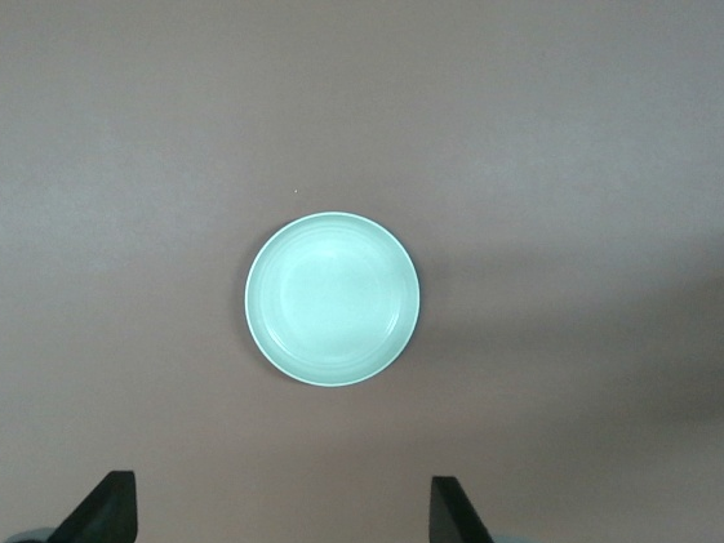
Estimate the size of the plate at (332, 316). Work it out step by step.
True size ≈ 18.3 cm
Edge pixels: (332, 212), (332, 386)
Size in pixels = 386 - 212 = 174 px
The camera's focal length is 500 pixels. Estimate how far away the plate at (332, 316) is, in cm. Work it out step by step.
Distance = focal length · true size / size in pixels = 500 · 18.3 / 174 = 52.6 cm
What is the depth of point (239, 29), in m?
0.493
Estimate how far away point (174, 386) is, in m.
0.552
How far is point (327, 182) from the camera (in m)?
0.519
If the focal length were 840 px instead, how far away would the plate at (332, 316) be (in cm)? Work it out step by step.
Distance = focal length · true size / size in pixels = 840 · 18.3 / 174 = 88.3 cm
